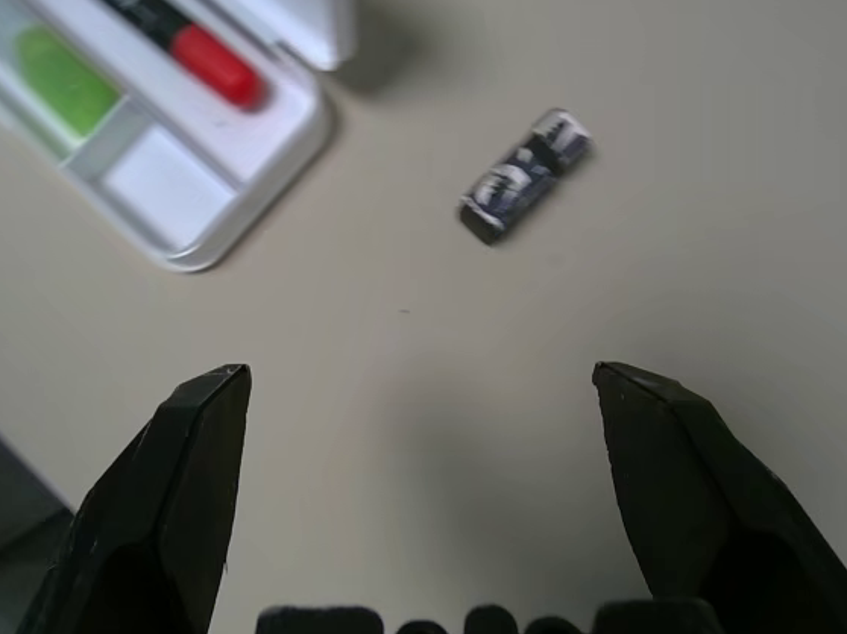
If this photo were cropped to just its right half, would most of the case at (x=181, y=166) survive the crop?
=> no
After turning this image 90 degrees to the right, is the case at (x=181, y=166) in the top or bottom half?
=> top
